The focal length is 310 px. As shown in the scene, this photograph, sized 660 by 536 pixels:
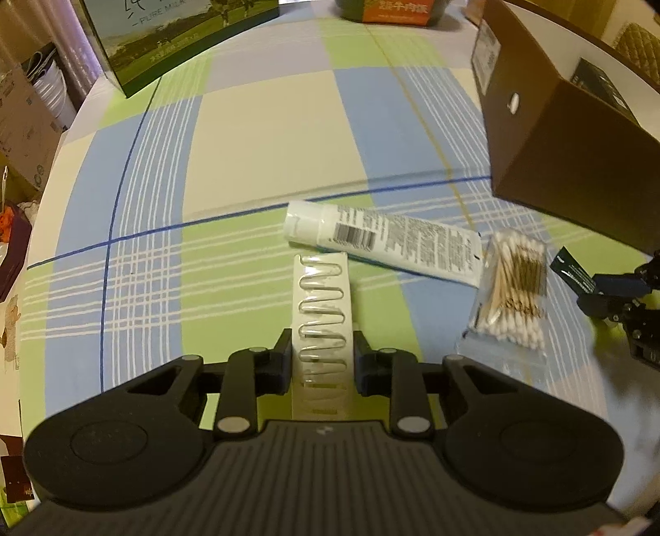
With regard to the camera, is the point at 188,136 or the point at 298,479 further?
the point at 188,136

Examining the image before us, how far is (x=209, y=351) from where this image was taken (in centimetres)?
17.6

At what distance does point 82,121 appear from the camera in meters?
0.28

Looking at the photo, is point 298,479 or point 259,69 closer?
point 298,479

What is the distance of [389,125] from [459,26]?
13.44 inches

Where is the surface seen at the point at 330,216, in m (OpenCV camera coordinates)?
(0.003, -0.028, 0.186)

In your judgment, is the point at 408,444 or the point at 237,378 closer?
the point at 408,444

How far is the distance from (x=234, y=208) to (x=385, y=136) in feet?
0.46

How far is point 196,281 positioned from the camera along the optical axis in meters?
0.20

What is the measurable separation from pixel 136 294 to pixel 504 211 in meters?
0.29

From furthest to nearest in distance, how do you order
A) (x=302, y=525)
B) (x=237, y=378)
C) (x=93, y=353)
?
(x=93, y=353) → (x=237, y=378) → (x=302, y=525)

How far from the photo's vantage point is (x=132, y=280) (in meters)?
0.20

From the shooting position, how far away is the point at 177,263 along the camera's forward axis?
0.658 feet

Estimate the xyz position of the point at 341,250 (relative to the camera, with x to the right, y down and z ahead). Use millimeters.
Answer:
(10, -8, 189)

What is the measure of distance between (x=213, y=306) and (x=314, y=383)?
0.308ft

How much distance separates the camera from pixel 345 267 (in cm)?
15.2

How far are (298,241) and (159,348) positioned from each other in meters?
0.12

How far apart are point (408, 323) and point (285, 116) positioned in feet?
0.68

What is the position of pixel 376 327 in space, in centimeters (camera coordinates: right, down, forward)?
(3.1, 3.9, 18.0)

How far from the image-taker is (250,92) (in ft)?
0.91

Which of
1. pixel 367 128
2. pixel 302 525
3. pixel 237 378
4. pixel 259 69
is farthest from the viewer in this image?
pixel 259 69

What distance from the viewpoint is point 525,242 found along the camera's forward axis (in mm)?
173

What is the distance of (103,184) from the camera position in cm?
23.5
